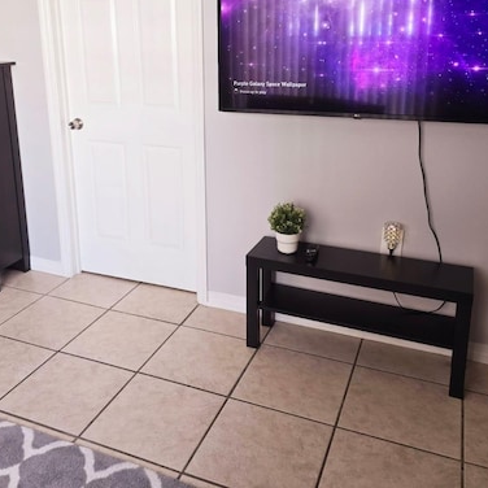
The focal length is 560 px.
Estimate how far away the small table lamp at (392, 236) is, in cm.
244.7
